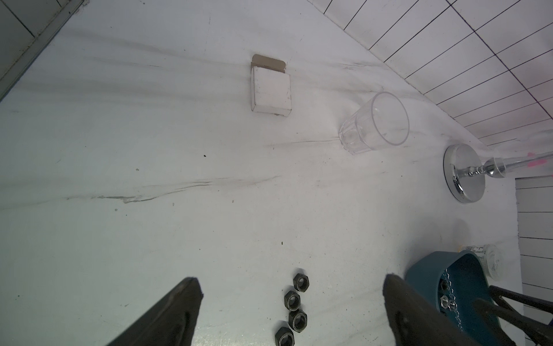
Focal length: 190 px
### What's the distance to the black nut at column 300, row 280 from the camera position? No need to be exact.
0.29 meters

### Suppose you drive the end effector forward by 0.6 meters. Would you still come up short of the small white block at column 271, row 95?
no

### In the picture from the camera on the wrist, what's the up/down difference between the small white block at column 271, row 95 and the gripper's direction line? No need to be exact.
up by 0.05 meters

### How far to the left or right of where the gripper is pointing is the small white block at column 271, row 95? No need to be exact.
left by 0.02 meters

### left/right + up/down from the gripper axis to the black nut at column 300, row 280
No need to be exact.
right by 0.03 meters / down by 0.18 meters

